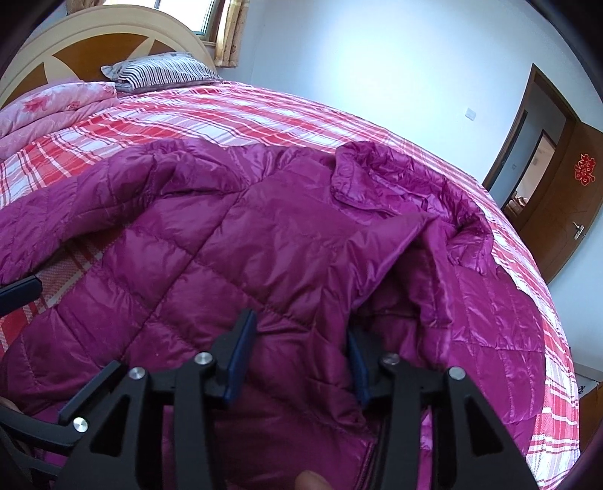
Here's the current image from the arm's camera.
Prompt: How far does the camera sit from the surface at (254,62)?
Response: approximately 1399 mm

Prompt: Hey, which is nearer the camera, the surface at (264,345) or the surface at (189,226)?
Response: the surface at (264,345)

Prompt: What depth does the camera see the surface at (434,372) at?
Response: approximately 67 mm

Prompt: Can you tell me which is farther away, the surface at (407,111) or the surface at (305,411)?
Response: the surface at (407,111)

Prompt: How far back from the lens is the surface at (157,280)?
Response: approximately 122 mm

